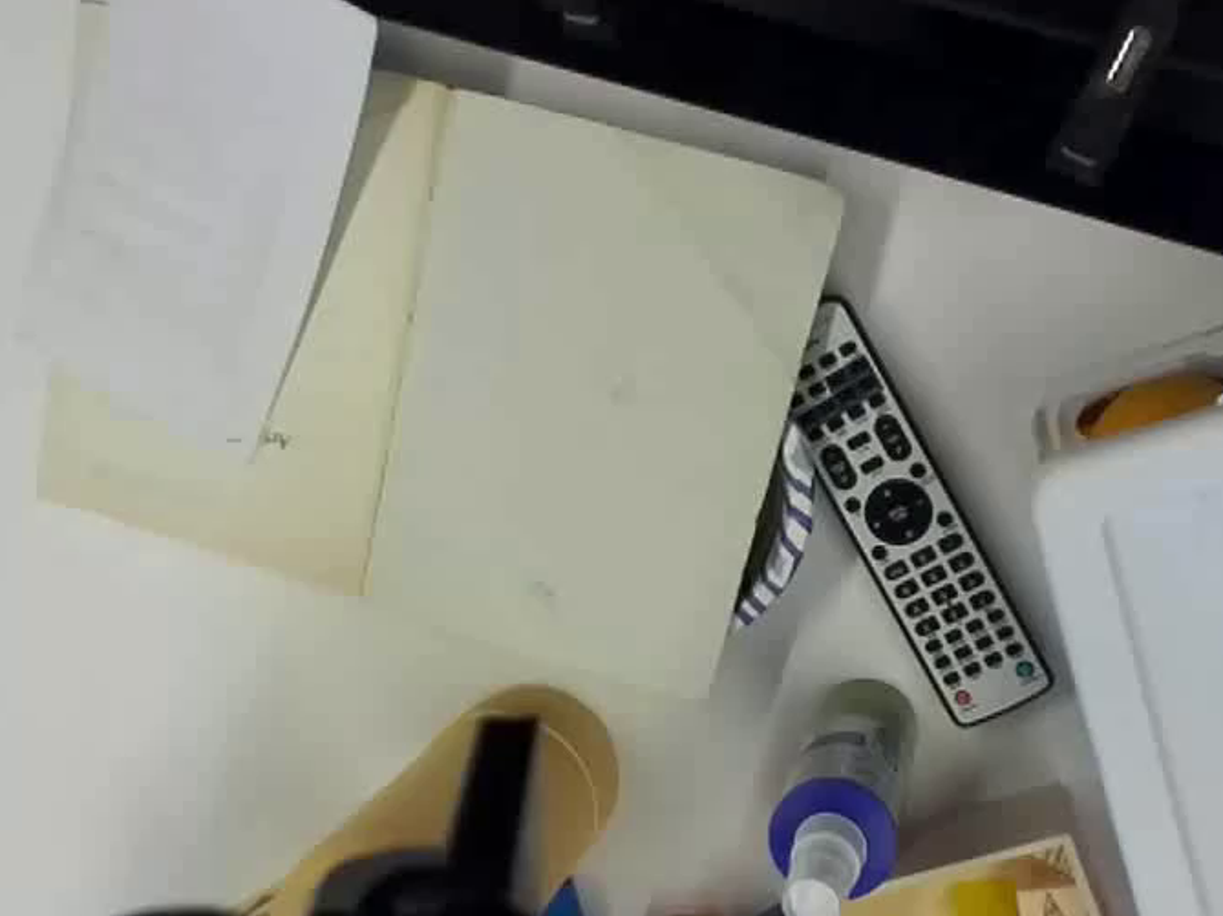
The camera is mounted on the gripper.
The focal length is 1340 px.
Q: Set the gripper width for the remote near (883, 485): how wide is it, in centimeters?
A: Close to 4.6 cm.
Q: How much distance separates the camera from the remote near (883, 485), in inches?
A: 23.5 in or so.
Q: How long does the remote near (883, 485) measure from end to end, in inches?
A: 7.4 in.
